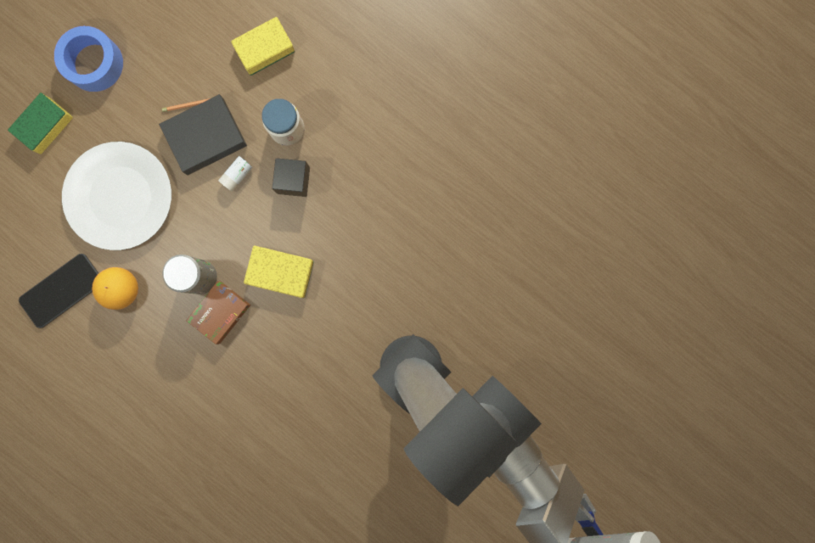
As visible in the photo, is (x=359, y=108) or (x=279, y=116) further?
(x=359, y=108)

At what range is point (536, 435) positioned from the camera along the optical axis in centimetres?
135.9

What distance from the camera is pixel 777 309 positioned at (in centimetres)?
137.5

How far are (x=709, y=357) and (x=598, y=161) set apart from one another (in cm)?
42.7

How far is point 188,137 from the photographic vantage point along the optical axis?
4.452 feet

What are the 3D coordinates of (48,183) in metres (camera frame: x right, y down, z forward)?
(-0.688, -0.169, 1.386)

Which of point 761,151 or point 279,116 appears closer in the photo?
point 279,116

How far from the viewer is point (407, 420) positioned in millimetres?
1360

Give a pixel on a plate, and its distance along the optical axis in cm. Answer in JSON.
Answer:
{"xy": [116, 195], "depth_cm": 138.1}

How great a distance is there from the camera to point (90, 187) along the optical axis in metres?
1.381

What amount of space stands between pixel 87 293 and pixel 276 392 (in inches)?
15.89

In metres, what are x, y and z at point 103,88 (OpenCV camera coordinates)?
(-0.586, -0.352, 1.391)

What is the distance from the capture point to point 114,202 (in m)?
1.380

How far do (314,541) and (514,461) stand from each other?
1.929 ft

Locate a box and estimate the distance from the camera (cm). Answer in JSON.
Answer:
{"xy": [218, 312], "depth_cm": 134.1}

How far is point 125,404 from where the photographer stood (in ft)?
4.464

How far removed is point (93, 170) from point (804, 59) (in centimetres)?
138.8

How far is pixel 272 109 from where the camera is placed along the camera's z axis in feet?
4.268
